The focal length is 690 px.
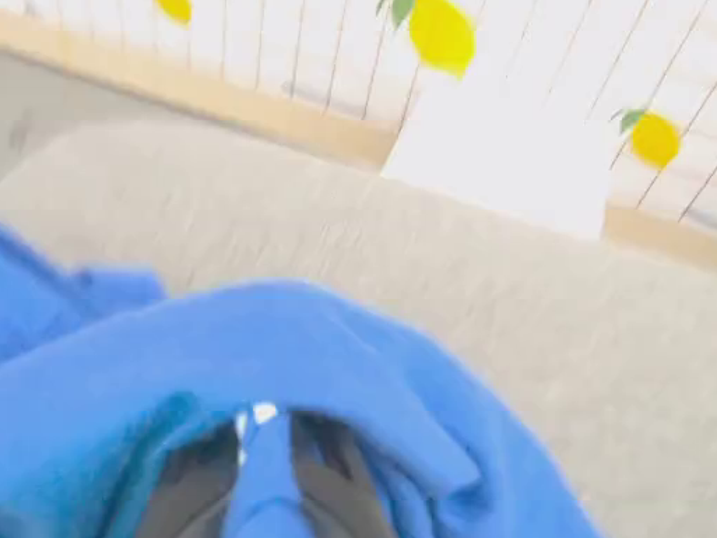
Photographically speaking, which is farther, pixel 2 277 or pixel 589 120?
pixel 589 120

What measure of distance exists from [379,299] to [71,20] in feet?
2.730

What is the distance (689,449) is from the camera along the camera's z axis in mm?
263

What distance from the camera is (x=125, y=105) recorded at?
0.942 meters

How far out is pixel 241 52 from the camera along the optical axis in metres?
0.885

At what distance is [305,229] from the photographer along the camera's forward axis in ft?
1.042

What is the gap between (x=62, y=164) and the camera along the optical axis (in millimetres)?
344

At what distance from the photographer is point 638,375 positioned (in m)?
0.286

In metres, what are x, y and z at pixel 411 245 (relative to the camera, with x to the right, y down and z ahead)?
(0.023, -0.011, 0.322)

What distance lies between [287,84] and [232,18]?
0.342 ft

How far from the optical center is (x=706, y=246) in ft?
2.924

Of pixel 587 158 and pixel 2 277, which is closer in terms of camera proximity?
pixel 2 277

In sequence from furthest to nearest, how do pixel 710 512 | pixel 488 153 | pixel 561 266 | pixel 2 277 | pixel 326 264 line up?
pixel 488 153, pixel 561 266, pixel 326 264, pixel 710 512, pixel 2 277

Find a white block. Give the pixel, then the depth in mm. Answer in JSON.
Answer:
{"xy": [508, 161], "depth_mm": 775}

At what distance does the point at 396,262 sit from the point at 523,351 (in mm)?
66

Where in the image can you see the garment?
(18, 438)

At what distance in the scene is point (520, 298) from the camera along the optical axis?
307mm

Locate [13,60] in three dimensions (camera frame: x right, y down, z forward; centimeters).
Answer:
(-52.4, -32.2, 99.5)

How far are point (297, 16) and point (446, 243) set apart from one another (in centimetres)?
59.7
